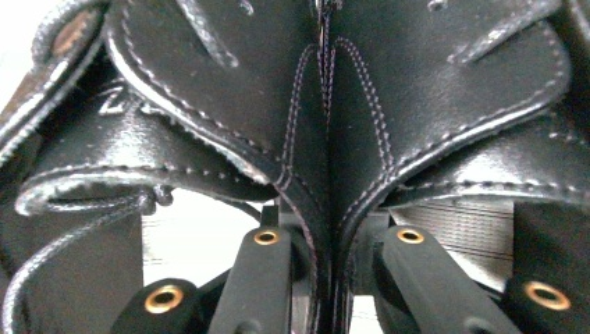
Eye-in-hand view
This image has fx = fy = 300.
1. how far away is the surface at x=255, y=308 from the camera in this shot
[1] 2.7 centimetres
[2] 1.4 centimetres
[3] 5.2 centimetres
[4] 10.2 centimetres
[3]
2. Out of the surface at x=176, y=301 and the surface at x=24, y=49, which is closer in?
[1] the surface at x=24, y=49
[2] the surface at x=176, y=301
[2]
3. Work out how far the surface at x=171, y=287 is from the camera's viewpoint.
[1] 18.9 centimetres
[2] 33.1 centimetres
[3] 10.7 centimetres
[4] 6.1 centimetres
[4]
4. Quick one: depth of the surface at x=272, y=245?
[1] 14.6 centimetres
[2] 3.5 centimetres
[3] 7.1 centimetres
[3]
